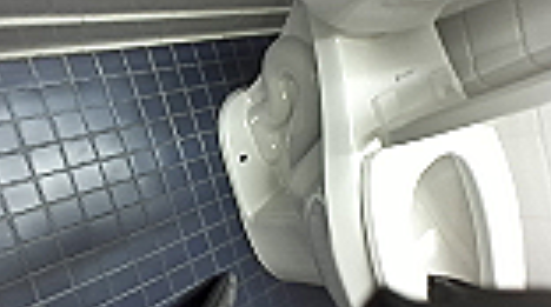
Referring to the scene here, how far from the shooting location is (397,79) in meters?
0.44

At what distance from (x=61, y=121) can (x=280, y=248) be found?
0.49 meters

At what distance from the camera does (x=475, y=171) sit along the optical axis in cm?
54.0

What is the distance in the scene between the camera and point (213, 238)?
70.3 centimetres

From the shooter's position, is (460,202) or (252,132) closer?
(460,202)

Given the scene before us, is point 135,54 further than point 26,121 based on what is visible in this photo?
Yes

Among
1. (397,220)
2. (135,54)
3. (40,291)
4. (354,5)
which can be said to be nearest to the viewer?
(354,5)

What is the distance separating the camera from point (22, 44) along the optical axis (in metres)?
0.53

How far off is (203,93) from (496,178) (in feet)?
2.00

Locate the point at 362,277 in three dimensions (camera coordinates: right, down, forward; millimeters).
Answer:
(112, 161, 403)

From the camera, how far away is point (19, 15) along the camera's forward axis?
1.508 ft

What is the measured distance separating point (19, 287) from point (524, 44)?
93.3 cm

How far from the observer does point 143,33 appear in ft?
2.11

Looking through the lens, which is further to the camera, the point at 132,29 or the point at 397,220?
the point at 132,29

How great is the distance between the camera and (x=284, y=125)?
0.67 metres

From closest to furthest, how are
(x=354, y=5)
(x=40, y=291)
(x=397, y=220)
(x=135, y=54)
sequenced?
(x=354, y=5)
(x=397, y=220)
(x=40, y=291)
(x=135, y=54)

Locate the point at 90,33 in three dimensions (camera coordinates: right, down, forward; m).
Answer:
(-0.333, -0.215, 0.568)

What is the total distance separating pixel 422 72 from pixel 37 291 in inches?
28.57

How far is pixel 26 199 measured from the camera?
1.771ft

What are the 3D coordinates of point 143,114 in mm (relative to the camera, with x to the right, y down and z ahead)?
(-274, -80, 652)

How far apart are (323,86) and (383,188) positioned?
5.86 inches

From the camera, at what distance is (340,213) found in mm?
394

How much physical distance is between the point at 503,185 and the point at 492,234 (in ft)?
0.29
